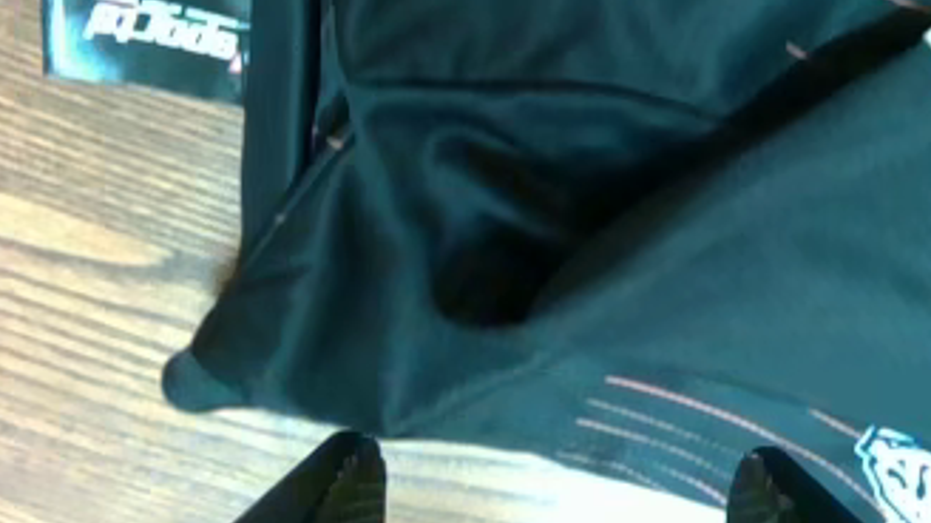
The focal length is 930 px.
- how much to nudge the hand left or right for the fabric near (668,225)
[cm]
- Right by 2.1 centimeters.
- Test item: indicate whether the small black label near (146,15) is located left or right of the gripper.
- Left.
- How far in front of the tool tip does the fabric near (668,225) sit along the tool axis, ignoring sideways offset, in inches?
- 3.3 inches.
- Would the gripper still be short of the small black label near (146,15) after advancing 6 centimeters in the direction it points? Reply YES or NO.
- YES.
